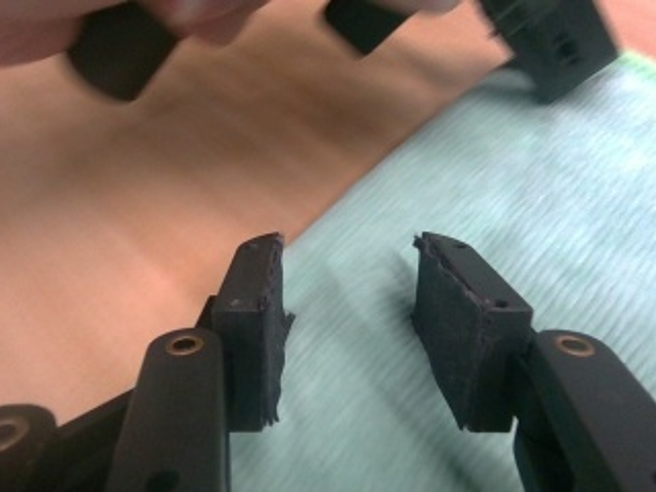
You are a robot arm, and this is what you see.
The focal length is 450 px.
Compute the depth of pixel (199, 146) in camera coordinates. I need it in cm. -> Around 14.3 centimetres.
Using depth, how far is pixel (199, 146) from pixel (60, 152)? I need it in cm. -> Around 4.5 centimetres.
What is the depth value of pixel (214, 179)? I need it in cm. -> Roughly 13.6 centimetres.
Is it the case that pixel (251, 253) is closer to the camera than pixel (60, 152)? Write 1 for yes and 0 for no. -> 1
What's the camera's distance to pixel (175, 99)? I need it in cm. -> Estimated at 15.3 centimetres.
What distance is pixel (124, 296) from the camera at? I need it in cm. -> Roughly 11.6 centimetres.
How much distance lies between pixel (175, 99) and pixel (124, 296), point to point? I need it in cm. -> roughly 7.5 centimetres
